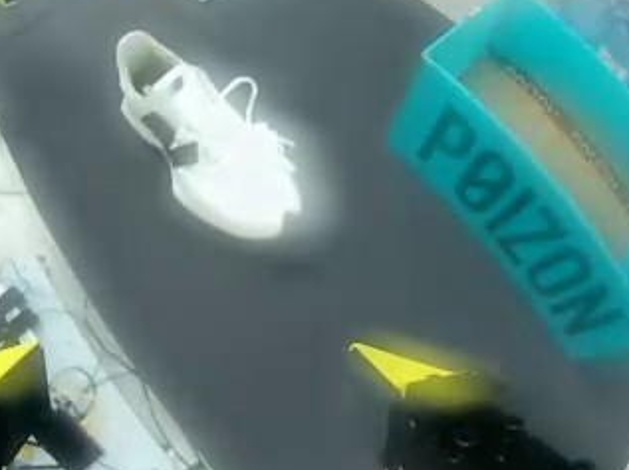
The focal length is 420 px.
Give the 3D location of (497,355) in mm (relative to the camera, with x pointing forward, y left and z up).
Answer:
(459, -227, -145)

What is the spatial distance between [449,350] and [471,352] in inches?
1.18

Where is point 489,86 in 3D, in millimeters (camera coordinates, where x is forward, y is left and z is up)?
(592, -288, 219)

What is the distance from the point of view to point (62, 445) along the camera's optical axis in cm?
85.7

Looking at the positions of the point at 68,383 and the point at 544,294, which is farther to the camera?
the point at 68,383

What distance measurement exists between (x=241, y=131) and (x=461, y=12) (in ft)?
6.469

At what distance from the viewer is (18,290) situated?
0.949 m

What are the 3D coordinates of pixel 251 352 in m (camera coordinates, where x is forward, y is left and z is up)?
(0.424, 0.062, -0.123)

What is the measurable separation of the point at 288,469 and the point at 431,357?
193 millimetres

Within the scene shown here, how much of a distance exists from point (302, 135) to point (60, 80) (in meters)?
0.371

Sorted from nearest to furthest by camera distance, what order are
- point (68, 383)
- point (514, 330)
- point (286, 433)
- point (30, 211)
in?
point (286, 433) → point (514, 330) → point (68, 383) → point (30, 211)

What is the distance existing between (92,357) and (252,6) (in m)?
0.932

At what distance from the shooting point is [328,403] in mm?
418

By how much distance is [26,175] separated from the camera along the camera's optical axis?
1.474ft

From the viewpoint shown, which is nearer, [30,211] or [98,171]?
[98,171]

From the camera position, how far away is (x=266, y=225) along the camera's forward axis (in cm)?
42.2

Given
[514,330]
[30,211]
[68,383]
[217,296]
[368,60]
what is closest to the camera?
[217,296]

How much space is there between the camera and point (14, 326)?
91.6 centimetres

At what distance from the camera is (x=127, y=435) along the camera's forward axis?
0.918 meters

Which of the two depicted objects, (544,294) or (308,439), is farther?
(544,294)

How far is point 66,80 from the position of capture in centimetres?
50.8

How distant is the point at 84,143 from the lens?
0.477 metres

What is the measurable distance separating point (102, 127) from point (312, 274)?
33.3 cm
